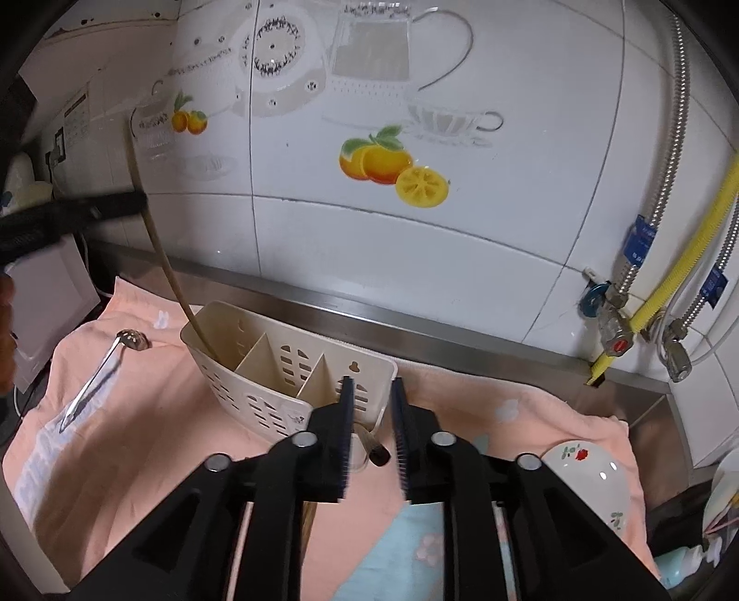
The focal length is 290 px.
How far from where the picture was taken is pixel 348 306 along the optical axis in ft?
1.040

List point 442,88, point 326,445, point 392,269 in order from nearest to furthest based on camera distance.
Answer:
point 326,445 → point 442,88 → point 392,269

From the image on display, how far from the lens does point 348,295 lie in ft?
1.056

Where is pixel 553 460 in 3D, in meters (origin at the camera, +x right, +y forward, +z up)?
(0.235, 0.271, -0.186)

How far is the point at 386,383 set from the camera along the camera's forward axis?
23.9 centimetres

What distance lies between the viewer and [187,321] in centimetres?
36.4

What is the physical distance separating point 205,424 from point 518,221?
0.408 m

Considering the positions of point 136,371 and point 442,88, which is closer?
point 442,88

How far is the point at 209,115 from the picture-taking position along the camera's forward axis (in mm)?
211

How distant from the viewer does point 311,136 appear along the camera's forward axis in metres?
0.216

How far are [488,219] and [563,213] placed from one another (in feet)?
0.238

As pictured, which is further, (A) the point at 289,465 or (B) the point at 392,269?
(B) the point at 392,269

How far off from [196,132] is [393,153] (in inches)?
8.82

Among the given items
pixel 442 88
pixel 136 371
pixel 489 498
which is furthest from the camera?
pixel 136 371

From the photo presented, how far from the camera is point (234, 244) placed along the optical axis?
12.50 inches

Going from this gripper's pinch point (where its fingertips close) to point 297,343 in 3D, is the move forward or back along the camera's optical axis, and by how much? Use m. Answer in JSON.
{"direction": "forward", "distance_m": 0.125}

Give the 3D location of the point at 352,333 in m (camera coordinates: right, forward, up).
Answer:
(-0.019, 0.319, -0.022)

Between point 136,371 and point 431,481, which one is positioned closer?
point 431,481

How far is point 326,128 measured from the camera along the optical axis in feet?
0.682

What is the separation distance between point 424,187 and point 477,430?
29.4cm

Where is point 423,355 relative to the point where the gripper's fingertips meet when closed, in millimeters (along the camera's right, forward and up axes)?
(60, 184, -9)

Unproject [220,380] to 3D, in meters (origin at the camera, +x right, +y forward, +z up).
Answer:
(-0.136, 0.230, -0.060)

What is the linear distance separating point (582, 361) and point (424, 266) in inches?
9.43

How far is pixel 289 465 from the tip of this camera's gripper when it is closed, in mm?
69

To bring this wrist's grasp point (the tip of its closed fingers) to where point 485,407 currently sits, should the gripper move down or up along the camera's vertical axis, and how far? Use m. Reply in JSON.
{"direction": "down", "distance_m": 0.083}

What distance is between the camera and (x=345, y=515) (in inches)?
9.59

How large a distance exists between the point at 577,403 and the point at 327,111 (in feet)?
1.463
